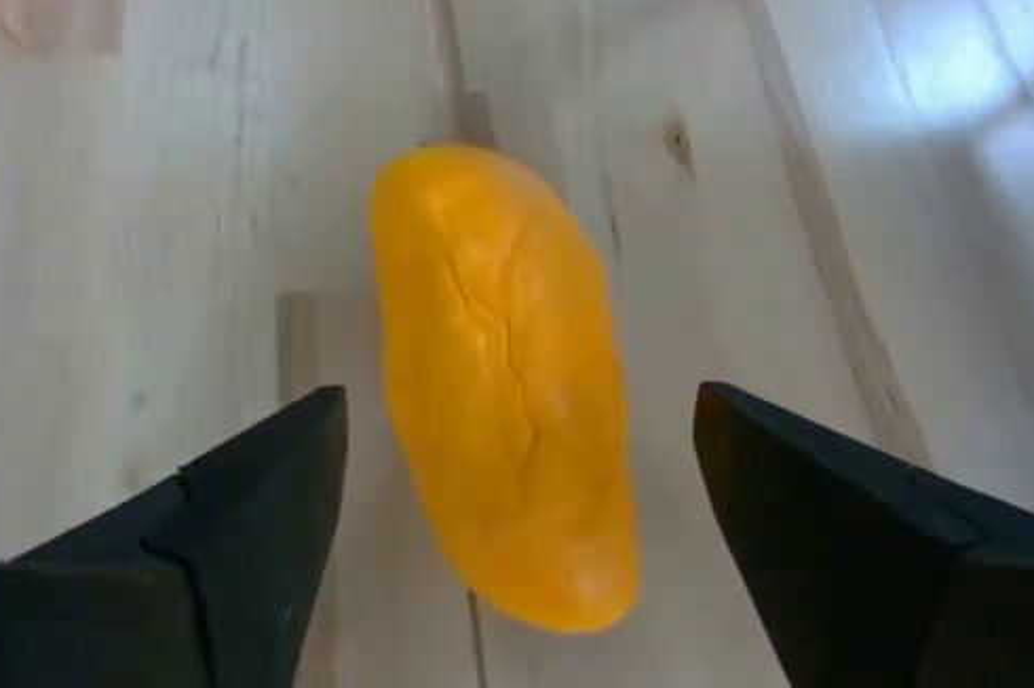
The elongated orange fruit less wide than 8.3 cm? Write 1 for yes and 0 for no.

1

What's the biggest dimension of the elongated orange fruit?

11 cm.

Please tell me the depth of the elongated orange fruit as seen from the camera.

14 cm.

